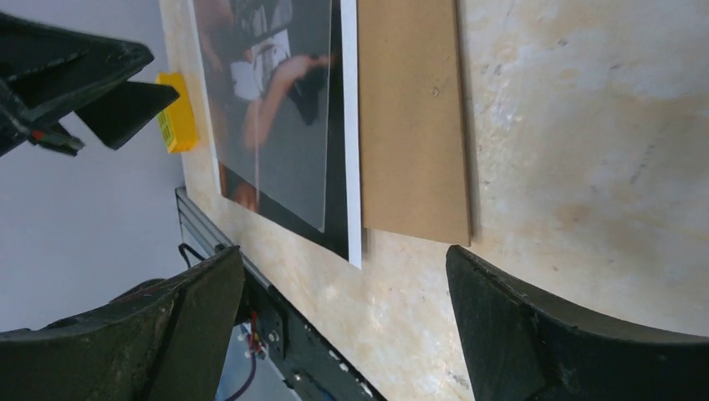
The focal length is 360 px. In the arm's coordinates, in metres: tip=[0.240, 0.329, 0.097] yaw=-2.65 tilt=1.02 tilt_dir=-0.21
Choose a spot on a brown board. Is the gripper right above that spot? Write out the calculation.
Brown board: at (412, 135)
Spot straight below the gripper: (457, 216)
Offset right in the image ≈ -0.033 m
Offset up in the image ≈ 0.040 m
Image right, in the arm's axes = (cos(yaw), sin(yaw)) = (cos(-2.65), sin(-2.65)) = (-0.882, -0.472)
Image up, in the arm's axes = (-sin(yaw), cos(yaw)) = (0.472, -0.882)
Move = offset right · image right + offset up · image up = -0.033 · (-0.882, -0.472) + 0.040 · (0.472, -0.882) = (0.048, -0.020) m
Target = tip + move = (0.240, 0.329) + (0.048, -0.020) = (0.288, 0.309) m
Length of the move = √(0.048² + (-0.020)²) = 0.052 m
Lined up (within 0.02 m)? 0.052 ≥ 0.02, so no
